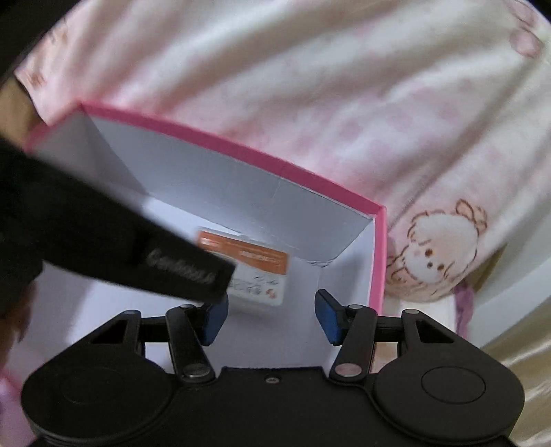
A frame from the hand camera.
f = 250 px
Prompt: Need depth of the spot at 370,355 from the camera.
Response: I'd say 6.3cm.

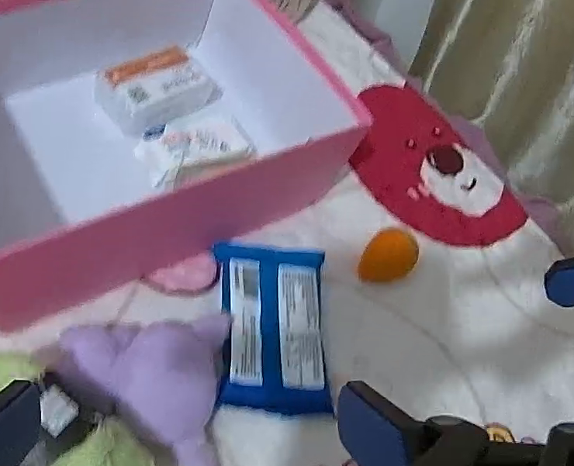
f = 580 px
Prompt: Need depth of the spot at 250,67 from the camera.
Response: I'd say 49.3cm.

